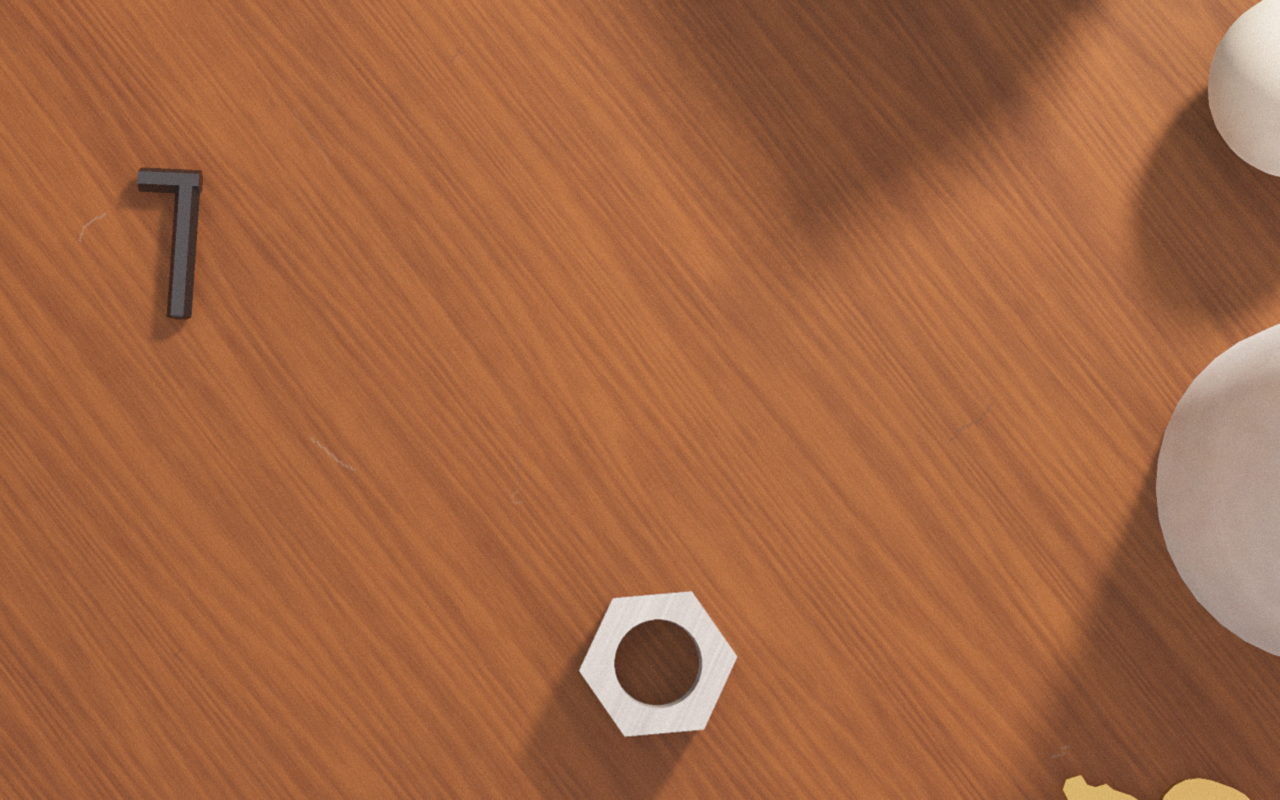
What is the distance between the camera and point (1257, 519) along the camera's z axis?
0.44 meters

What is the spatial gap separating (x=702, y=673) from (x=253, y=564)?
0.11 meters

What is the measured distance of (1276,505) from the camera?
16.61 inches

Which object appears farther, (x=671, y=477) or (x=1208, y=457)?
(x=671, y=477)

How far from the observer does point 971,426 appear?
0.51 metres

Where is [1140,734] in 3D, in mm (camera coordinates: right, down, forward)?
(121, 81, 503)

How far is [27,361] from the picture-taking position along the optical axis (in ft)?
1.66

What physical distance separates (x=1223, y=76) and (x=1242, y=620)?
128 mm

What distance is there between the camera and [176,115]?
514 mm

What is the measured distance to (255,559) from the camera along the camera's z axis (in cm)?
50.3

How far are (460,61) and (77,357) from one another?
119mm

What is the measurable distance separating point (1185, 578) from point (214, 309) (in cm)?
24.5

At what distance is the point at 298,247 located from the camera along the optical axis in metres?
0.51

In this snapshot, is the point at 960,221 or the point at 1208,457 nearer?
the point at 1208,457

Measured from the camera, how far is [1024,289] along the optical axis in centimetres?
51.4

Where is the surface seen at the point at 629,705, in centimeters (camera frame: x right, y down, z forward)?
(-0.2, 7.1, 48.5)
